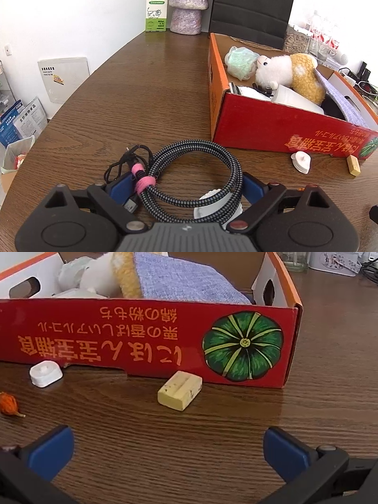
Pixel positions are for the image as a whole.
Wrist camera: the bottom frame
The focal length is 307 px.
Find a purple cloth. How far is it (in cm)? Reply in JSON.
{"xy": [181, 282], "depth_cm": 29.0}
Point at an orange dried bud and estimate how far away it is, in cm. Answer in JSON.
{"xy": [7, 403], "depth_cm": 21.3}
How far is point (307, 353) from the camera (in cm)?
28.1
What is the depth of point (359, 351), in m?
0.28
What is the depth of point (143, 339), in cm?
23.3
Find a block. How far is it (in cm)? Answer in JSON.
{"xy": [180, 384], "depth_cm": 22.7}
